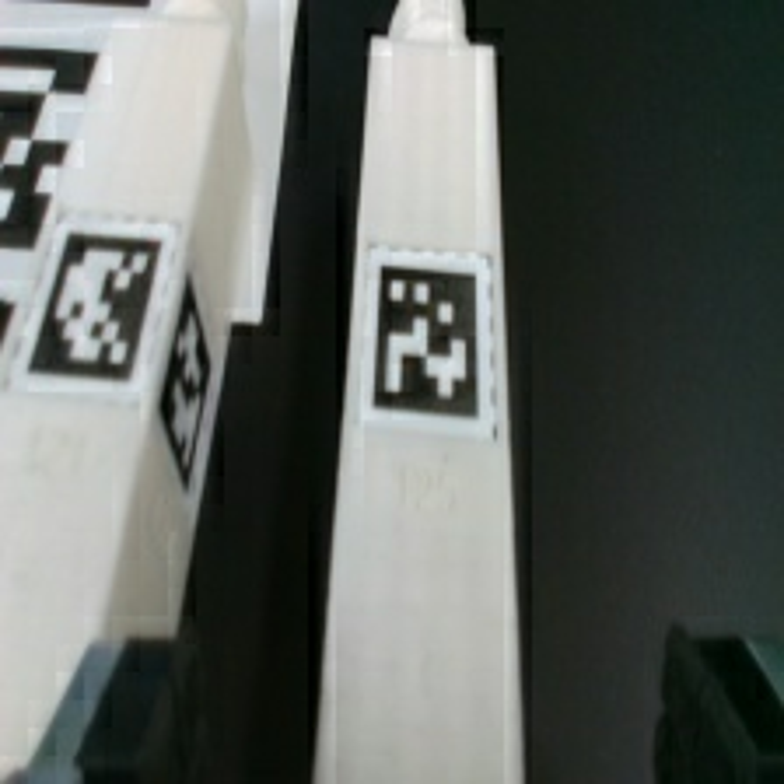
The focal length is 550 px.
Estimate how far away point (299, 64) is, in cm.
18.2
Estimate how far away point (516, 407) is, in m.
0.14
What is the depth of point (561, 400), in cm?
14.2
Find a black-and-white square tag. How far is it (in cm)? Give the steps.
Location: (428, 362)
Edge pixels: (369, 341), (491, 341)
Apparent size = 491 - 369 = 122 px
True size ≈ 2.4 cm
Depth = focal length * true size / apparent size = 550 * 2.4 / 122 = 10.8 cm
